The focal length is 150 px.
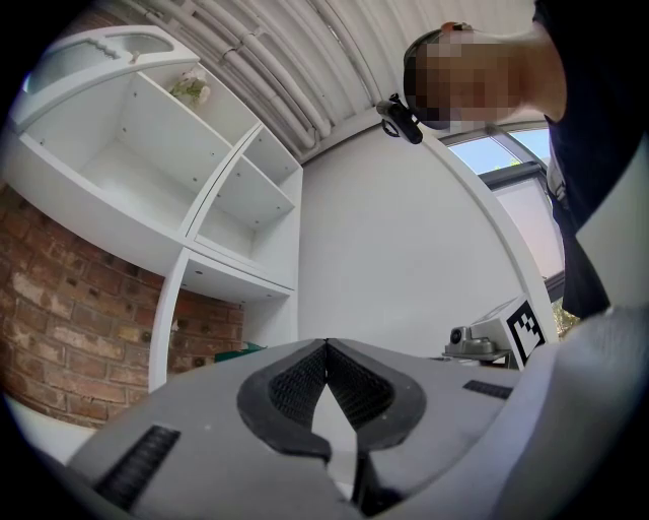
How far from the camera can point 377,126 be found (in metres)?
1.252

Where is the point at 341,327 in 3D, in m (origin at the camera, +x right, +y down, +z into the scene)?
(0.074, 0.318, 0.676)

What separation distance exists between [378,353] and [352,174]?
1.263 metres

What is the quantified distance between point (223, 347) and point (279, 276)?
1.251 ft

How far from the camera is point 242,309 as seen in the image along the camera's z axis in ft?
1.912

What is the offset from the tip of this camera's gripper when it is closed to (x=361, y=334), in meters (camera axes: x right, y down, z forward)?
(0.149, 0.275, 0.508)

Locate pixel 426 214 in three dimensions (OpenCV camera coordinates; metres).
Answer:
(0.507, -0.224, 0.671)

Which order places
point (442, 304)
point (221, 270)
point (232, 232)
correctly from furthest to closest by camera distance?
point (232, 232), point (442, 304), point (221, 270)

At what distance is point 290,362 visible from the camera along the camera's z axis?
0.223 feet

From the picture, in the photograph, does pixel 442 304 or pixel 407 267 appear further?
pixel 407 267

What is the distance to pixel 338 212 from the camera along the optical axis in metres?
0.993

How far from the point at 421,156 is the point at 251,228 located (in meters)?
1.143

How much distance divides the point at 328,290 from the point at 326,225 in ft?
1.451

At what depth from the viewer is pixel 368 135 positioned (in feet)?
4.108

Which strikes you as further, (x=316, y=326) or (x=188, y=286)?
(x=316, y=326)

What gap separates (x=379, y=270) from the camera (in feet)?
2.274

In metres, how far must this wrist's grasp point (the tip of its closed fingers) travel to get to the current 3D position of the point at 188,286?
0.438

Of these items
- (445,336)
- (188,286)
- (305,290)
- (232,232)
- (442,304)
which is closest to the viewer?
(188,286)

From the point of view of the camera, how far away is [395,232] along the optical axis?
28.56 inches

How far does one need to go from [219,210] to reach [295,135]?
1097mm

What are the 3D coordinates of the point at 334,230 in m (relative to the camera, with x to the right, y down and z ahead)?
(0.055, -0.184, 0.947)

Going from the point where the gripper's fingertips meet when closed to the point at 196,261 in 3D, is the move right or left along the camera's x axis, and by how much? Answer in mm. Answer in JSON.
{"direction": "left", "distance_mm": 235}

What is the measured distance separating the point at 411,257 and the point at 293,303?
1.784ft

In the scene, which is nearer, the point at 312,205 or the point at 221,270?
the point at 221,270

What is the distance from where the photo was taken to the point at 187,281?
0.975ft

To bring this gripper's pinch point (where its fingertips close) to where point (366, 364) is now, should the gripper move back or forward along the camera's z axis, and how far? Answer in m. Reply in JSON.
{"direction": "back", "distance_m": 0.044}

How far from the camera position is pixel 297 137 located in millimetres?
1141
